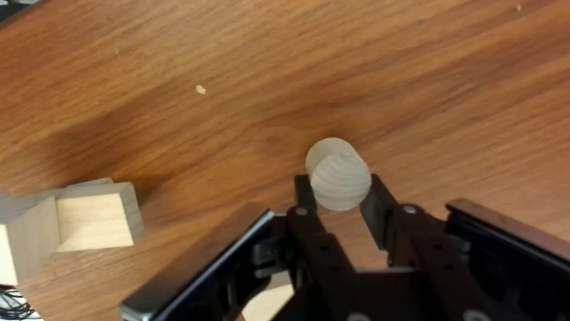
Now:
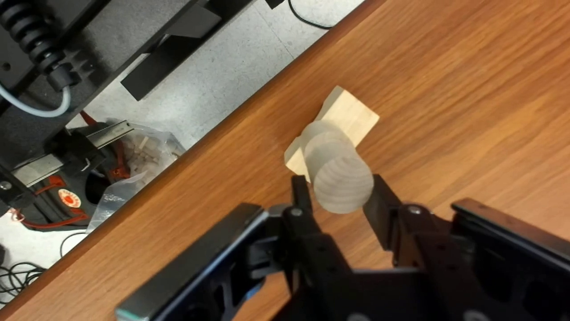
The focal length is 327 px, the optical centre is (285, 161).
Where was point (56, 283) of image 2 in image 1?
[47, 14]
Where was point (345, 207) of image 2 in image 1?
moved
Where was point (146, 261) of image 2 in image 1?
[199, 13]
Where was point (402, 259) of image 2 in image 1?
on the gripper
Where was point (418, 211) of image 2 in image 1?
on the gripper
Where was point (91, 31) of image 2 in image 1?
out of view
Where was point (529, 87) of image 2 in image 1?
out of view
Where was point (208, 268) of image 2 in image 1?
on the gripper
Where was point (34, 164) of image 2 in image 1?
out of view
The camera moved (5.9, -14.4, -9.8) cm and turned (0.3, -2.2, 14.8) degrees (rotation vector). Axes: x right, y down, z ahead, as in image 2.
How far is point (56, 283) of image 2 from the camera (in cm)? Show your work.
In image 1: (47, 14)
Lens distortion: small
With the camera's turn undone = (47, 14) rotated by (-0.3, 2.2, -14.8) degrees = (38, 82)
Parallax in y = 82 - 283 = -201 px
Pixels from centre = 82 - 161 = -79 px
Depth = (focal length · move down - pixels from centre · move ahead) / parallax = (327 · (-14.4) - (-79) · (-9.8)) / (-201) = (-4708.8 - 774.2) / (-201) = -5483 / (-201) = 27.3 cm
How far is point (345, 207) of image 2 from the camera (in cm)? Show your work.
In image 1: it moved, so can't triangulate
Estimated depth ≈ 16.4 cm
